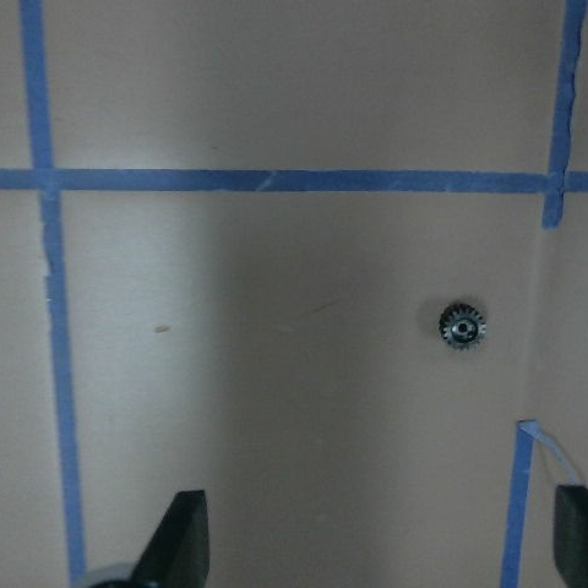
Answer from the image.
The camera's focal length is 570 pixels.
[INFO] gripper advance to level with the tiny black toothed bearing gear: 130 mm.
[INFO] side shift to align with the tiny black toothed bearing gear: 51 mm right.
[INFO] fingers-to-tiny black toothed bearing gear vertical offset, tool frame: 29 mm up.
